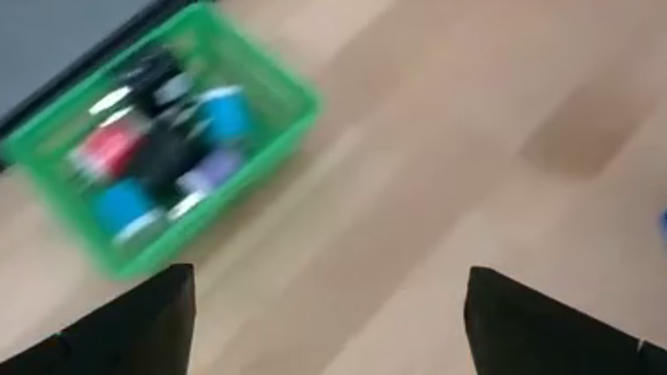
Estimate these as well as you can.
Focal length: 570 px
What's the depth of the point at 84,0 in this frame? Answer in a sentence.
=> Its depth is about 1.491 metres.
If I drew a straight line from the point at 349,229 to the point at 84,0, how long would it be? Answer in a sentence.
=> The distance is about 1.427 metres.
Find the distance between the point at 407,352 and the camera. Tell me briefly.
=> Depth: 0.331 metres.
